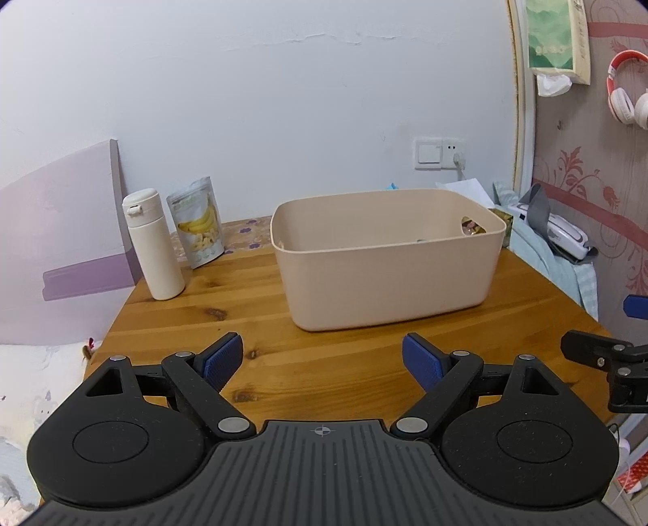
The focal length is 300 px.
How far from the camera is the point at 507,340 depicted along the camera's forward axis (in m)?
0.318

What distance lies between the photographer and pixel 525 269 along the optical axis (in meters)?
0.452

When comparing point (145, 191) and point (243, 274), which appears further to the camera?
point (243, 274)

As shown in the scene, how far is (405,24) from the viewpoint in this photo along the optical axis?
58.6 cm

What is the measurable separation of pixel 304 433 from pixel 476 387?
0.061 meters

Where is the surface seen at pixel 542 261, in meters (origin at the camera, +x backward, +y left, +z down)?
(-0.507, -0.456, -0.007)

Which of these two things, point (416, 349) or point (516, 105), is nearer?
point (416, 349)

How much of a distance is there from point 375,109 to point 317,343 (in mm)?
615

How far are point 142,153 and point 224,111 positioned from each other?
0.240 meters

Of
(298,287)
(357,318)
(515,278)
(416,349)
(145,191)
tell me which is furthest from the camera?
(515,278)

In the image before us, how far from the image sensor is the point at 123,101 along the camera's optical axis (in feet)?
1.831

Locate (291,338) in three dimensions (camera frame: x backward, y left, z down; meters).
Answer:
(-0.366, 0.039, 0.090)

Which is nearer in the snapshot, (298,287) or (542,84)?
(298,287)

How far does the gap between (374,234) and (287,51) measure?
1.633ft

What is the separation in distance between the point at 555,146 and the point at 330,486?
3.281 feet

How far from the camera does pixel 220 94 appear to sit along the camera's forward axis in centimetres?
61.2

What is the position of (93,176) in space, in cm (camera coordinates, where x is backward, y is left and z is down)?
(-57.3, 57.5, -22.3)

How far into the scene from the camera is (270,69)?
1.988 ft

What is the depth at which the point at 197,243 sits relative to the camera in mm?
542

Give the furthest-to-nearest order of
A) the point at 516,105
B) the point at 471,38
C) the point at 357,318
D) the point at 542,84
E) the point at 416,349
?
the point at 516,105 > the point at 471,38 > the point at 542,84 > the point at 357,318 > the point at 416,349

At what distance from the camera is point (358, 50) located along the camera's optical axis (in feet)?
2.009

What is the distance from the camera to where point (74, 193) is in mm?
568

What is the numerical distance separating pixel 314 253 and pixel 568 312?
384mm
